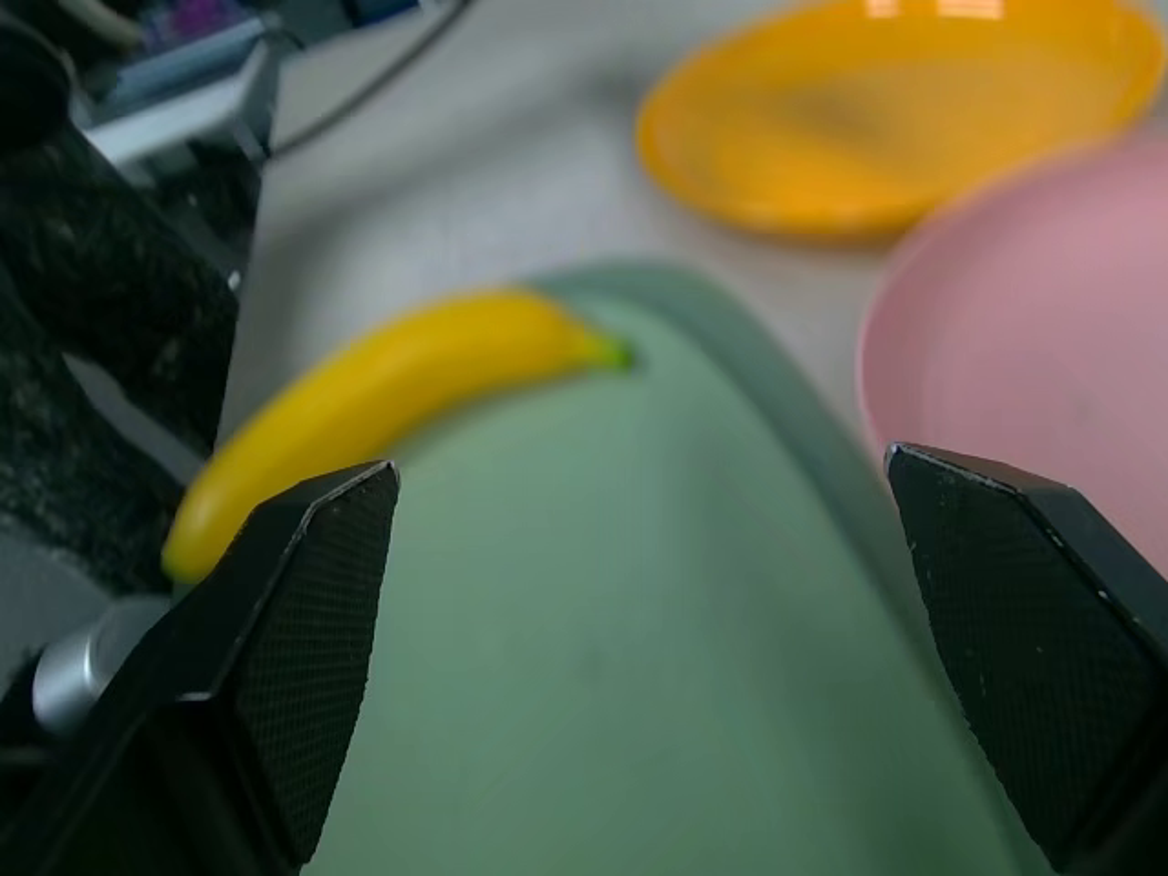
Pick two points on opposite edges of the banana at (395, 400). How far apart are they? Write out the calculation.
True size: about 14.0 cm
Endpoints: (179, 509), (569, 314)
Apparent size = sqrt((569 - 179)^2 + (509 - 314)^2) = 436 px
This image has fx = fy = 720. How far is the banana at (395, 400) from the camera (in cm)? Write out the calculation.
Depth = focal length * true size / apparent size = 720 * 14.0 / 436 = 23.1 cm
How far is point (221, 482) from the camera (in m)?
0.22
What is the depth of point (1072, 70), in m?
0.28
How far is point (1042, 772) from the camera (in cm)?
6.8
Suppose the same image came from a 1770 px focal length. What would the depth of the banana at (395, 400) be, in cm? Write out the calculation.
Depth = focal length * true size / apparent size = 1770 * 14.0 / 436 = 56.8 cm
